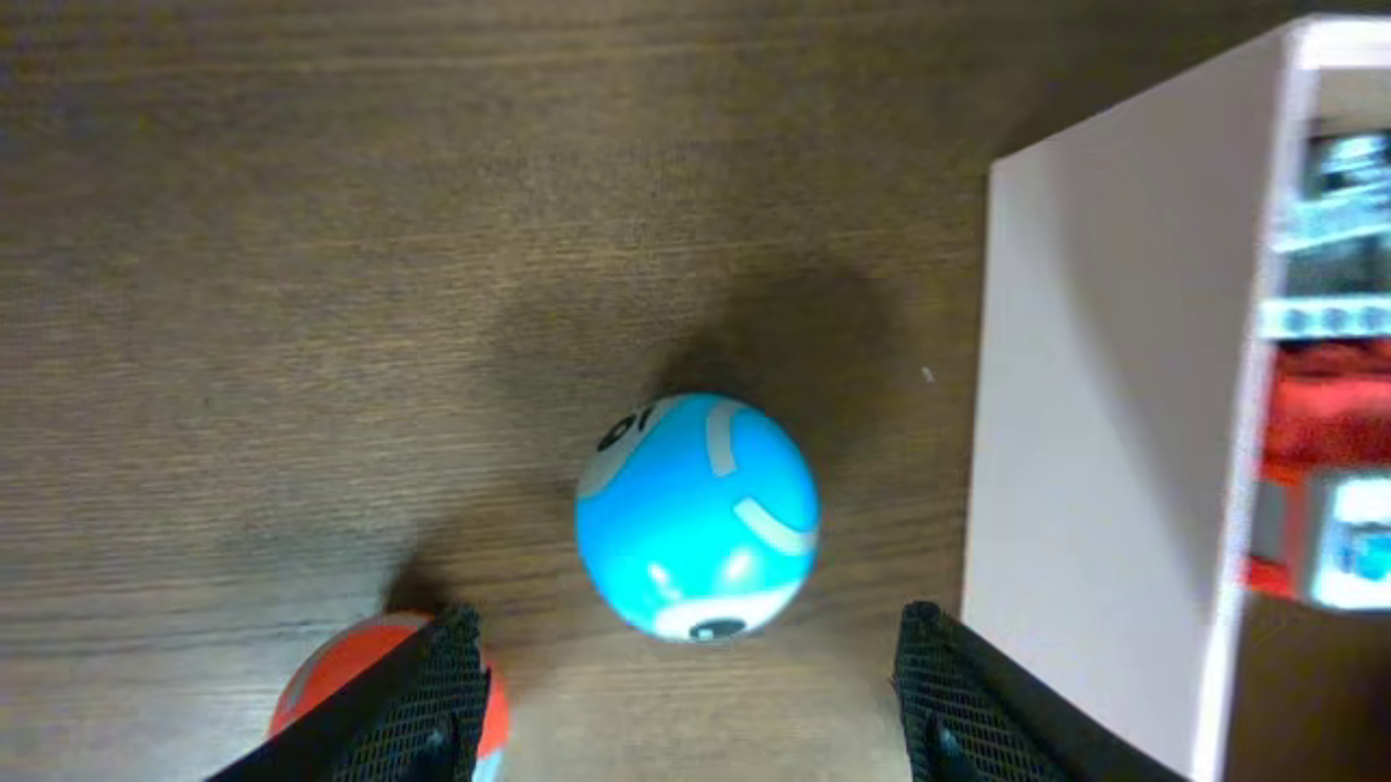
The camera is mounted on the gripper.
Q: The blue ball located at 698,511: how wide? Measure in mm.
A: It's about 56 mm across.
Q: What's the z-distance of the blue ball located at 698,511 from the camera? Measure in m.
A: Maybe 0.153 m.
